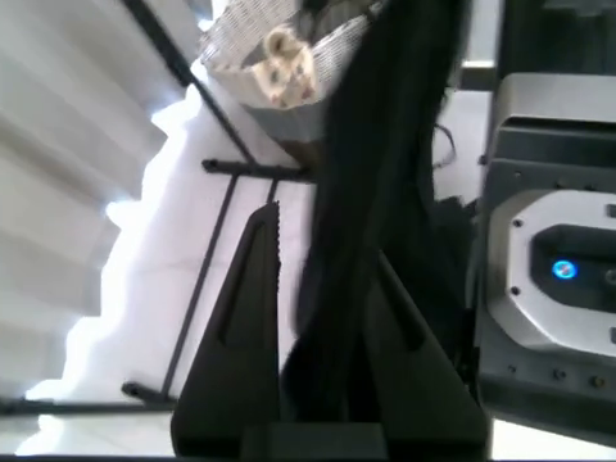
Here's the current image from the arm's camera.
Prompt: Pick the nearer of the point at (x=507, y=384) and the point at (x=10, y=324). Answer in JSON.
Response: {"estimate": "point at (x=507, y=384)"}

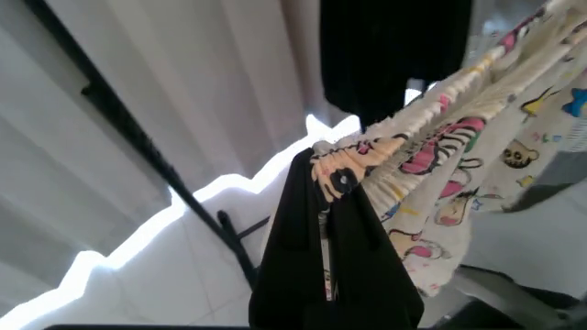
Prompt: Pick the nearer of the point at (x=265, y=59) and the point at (x=18, y=127). Answer in JSON.
Response: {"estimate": "point at (x=18, y=127)"}

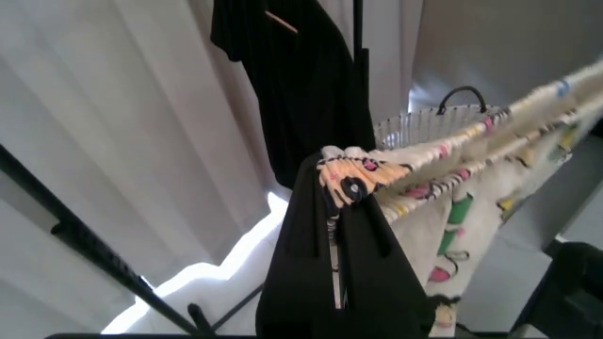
Prompt: Pick the nearer of the point at (x=40, y=87) and the point at (x=209, y=301). Answer in JSON.
Response: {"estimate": "point at (x=40, y=87)"}

